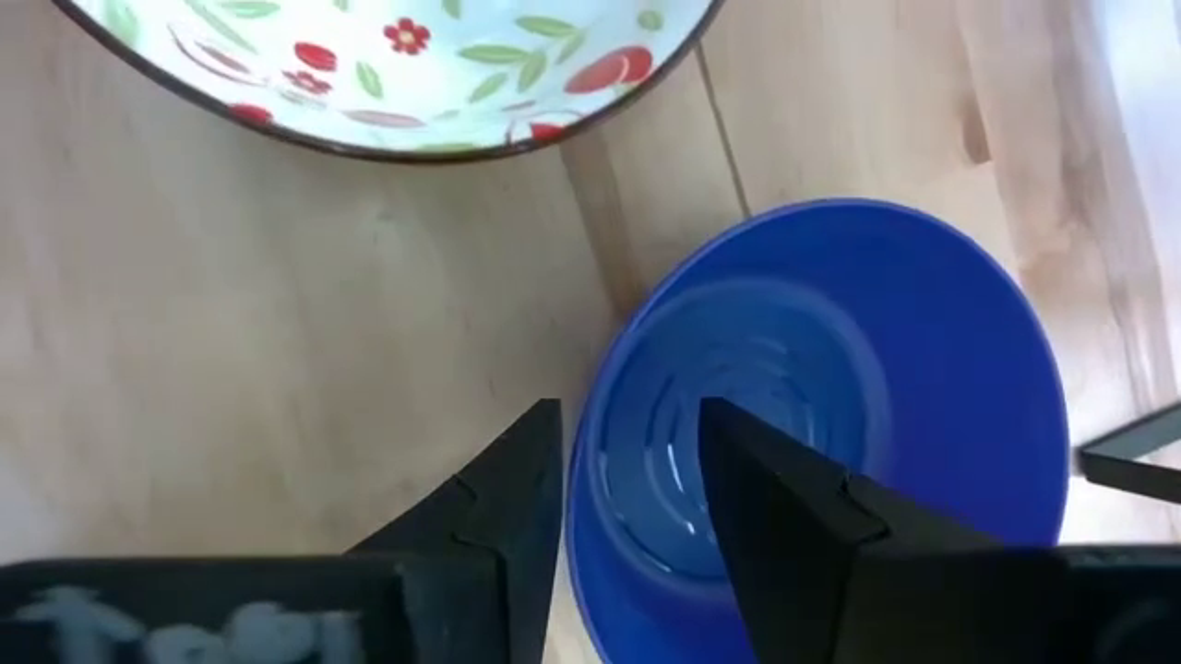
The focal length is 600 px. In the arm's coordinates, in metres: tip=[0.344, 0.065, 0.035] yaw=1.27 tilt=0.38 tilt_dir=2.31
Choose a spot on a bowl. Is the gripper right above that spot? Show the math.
Bowl: at (842, 320)
Going straight down, the gripper lands at: (595, 400)
Offset right in the picture ~ 0.068 m
Offset up in the picture ~ 0.020 m
Picture right, in the arm's axes = (cos(yaw), sin(yaw)) = (cos(1.27), sin(1.27)) = (0.296, 0.955)
Picture up, in the arm's axes = (-sin(yaw), cos(yaw)) = (-0.955, 0.296)
Move = offset right * picture right + offset up * picture up = 0.068 * (0.296, 0.955) + 0.020 * (-0.955, 0.296) = (0.001, 0.071) m
Goal = tip + move = (0.344, 0.065) + (0.001, 0.071) = (0.345, 0.136) m
Length of the move = sqrt(0.001**2 + 0.071**2) = 0.071 m
Lined up (within 0.02 m)? 0.071 >= 0.02, so no
